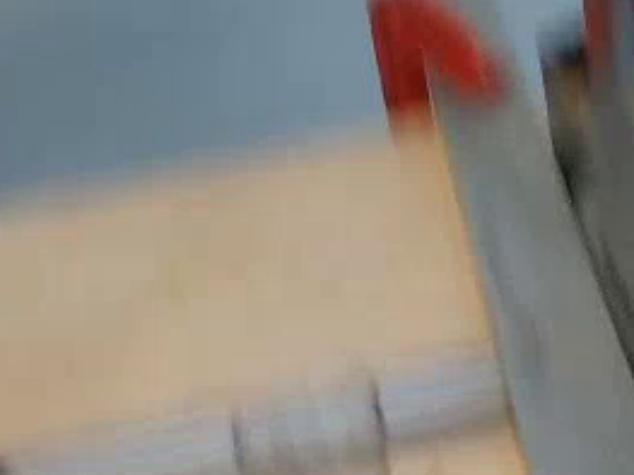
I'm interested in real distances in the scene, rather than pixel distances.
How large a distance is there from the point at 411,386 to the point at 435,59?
0.783 ft

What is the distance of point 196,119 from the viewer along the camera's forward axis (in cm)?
140.7

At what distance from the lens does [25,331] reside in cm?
77.9

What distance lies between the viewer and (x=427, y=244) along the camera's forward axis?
2.510ft

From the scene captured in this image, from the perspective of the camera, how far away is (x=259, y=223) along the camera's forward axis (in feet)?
2.679

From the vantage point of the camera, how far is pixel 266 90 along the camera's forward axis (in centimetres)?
139.5

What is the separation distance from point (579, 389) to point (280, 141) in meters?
0.876

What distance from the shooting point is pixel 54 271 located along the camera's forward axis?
819mm

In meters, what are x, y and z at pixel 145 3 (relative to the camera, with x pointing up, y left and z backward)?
(0.212, 0.154, -1.340)

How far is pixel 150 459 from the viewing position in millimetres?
637

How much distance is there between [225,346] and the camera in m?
0.732

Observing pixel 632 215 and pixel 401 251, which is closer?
pixel 632 215

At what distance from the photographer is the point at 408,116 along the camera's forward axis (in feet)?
2.854

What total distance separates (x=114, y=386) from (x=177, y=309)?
0.059 meters

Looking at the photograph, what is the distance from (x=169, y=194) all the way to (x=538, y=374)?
1.095ft

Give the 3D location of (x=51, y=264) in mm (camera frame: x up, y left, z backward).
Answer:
(-14, 146, -826)

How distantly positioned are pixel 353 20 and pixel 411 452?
0.783 meters

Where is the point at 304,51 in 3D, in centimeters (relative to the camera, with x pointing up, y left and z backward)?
(17.5, 1.1, -137.4)

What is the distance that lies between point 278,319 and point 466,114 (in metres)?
0.146
